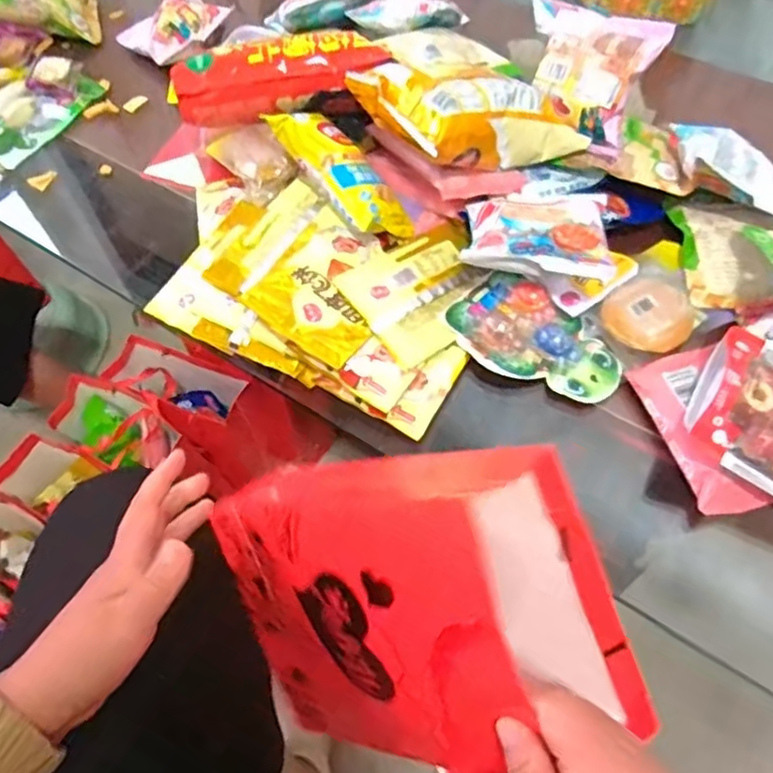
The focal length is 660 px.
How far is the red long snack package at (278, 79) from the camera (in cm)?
63.2
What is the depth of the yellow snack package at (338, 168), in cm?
58.2
